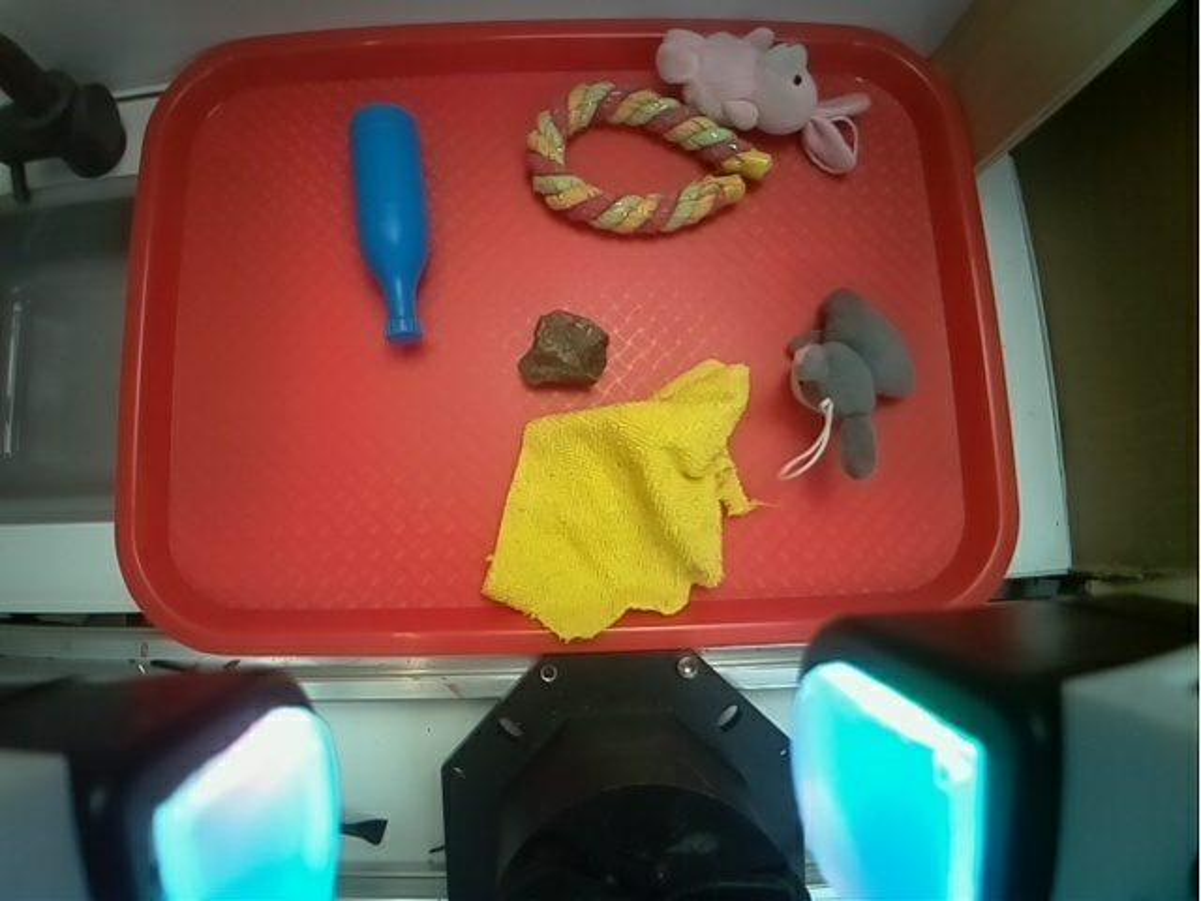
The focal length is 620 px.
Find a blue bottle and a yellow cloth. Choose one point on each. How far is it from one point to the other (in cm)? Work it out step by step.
Blue bottle: at (391, 218), depth ≈ 27.8 cm
Yellow cloth: at (627, 498), depth ≈ 27.7 cm
Difference across the image ≈ 16.6 cm
Depth difference = 27.8 - 27.7 = 0.1 cm
Distance = √(difference across the image² + depth difference²) = √(16.6² + 0.1²) = 16.6 cm
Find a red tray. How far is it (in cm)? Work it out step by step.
Pixel: (263, 547)
Edges: (125, 345), (995, 329)
Apparent size = √((995 - 125)² + (345 - 329)²) = 870 px
Physical size ≈ 42.3 cm
Depth = focal length · physical size / apparent size = 620 · 42.3 / 870 = 30.1 cm
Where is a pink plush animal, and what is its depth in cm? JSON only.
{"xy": [753, 85], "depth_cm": 29.7}
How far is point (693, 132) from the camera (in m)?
0.304
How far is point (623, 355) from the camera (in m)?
0.300
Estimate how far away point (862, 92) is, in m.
0.322
